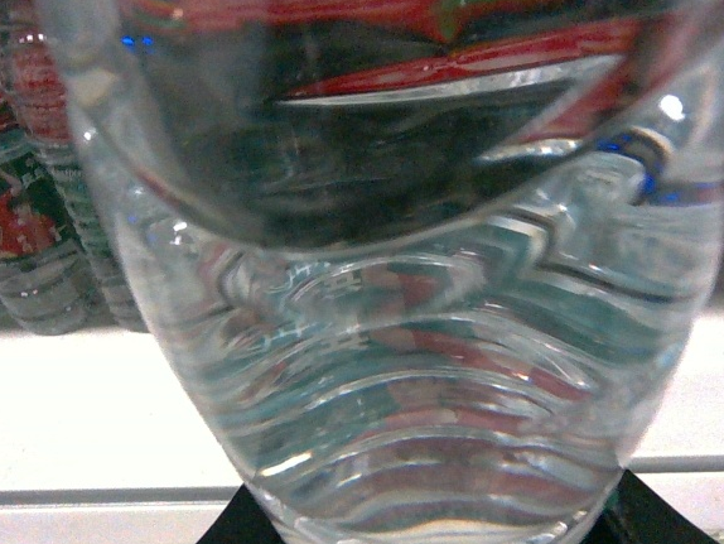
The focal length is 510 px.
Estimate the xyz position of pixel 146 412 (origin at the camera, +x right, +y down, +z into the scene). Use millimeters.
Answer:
(-117, 76, 274)

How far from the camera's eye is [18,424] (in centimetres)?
27.0

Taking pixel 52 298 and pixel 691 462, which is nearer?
pixel 691 462

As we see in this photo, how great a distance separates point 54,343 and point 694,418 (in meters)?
0.364

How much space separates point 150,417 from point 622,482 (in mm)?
255

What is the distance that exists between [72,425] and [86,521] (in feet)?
0.174

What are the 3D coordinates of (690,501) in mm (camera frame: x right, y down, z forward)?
(149, 105, 223)

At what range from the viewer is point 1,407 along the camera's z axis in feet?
0.919

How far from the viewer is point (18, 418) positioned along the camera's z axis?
273mm

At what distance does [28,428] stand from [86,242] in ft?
0.339

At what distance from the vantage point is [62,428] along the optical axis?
267 millimetres

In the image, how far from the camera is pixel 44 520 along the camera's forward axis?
237 millimetres

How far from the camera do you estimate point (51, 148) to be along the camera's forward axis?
0.799 ft

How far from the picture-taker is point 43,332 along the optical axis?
31.7 centimetres

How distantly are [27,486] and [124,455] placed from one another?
4.4cm

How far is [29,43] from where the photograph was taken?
0.225 m

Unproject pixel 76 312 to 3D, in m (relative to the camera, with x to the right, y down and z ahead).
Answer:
(-0.176, 0.025, 0.313)

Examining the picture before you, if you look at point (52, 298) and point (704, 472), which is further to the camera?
point (52, 298)

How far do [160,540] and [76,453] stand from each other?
6.2cm

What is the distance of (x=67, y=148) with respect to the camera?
242mm
